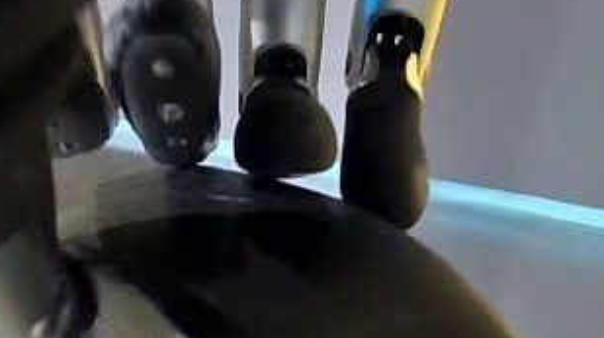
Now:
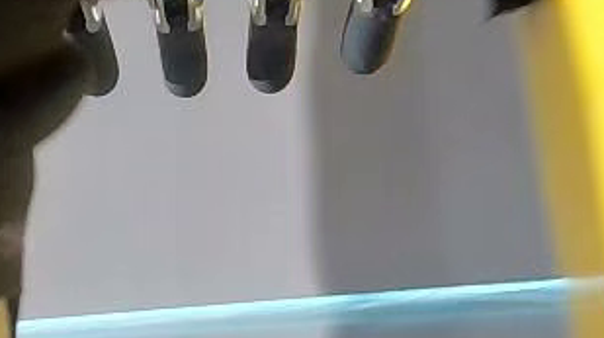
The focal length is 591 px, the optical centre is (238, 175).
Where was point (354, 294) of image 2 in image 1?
hidden
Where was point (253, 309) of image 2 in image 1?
hidden
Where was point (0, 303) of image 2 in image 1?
on the gripper
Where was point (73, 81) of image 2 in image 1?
on the gripper
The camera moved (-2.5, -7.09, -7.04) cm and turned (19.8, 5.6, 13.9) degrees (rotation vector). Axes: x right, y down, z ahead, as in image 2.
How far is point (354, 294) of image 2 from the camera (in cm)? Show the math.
Match in image 1: hidden, so can't triangulate
Depth by eye: about 91.0 cm
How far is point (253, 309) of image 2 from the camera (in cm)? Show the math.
Match in image 1: hidden, so can't triangulate
Depth by eye: about 96.3 cm
